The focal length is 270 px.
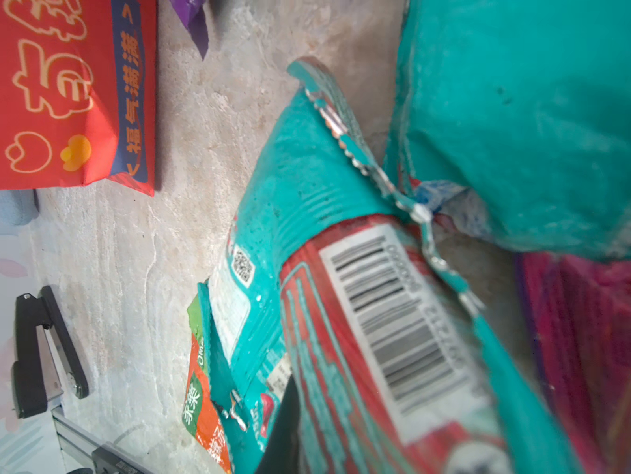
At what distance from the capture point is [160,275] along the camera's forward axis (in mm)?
220

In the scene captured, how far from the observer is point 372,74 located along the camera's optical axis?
0.111 metres

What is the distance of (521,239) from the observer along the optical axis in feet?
0.256

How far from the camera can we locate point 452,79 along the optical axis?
72 millimetres

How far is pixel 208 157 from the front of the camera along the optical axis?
0.170m

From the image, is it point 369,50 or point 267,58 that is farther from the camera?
point 267,58

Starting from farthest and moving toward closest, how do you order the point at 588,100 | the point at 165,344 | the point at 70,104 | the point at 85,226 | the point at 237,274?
the point at 85,226, the point at 165,344, the point at 70,104, the point at 237,274, the point at 588,100

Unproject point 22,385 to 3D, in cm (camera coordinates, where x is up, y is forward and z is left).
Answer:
(-17.1, 32.3, 36.0)

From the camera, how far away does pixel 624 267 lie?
0.068 meters

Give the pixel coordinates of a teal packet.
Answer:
(366, 308)

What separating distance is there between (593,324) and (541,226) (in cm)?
2.7

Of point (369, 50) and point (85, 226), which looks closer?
point (369, 50)

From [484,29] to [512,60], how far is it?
1.0 centimetres

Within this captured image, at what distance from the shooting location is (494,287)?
101 mm

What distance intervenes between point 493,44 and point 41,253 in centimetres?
54.4

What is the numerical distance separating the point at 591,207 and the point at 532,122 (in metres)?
0.026

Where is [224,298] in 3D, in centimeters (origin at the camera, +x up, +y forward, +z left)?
(-2.5, 11.2, 3.8)

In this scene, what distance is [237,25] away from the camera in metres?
0.144
